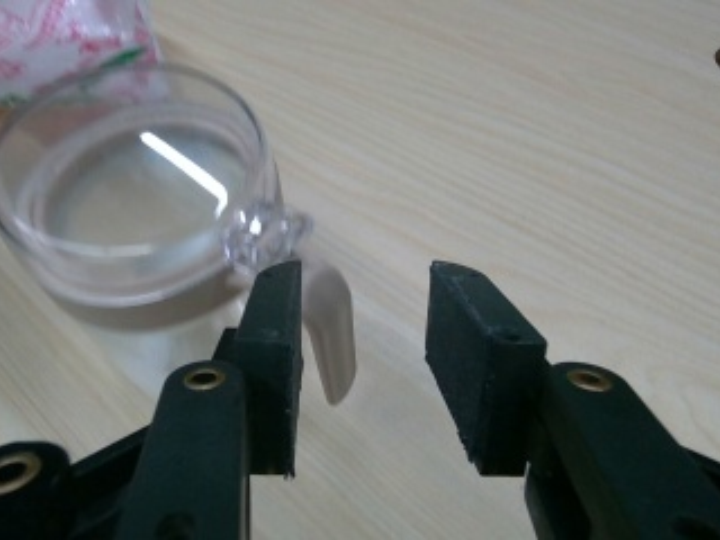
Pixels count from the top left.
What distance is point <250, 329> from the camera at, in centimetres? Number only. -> 7.5
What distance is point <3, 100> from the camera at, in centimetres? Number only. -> 26.5
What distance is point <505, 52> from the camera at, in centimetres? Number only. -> 34.3
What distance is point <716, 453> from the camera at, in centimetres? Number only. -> 19.8
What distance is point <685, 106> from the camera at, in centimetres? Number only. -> 31.5
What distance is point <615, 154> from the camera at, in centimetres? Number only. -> 29.0
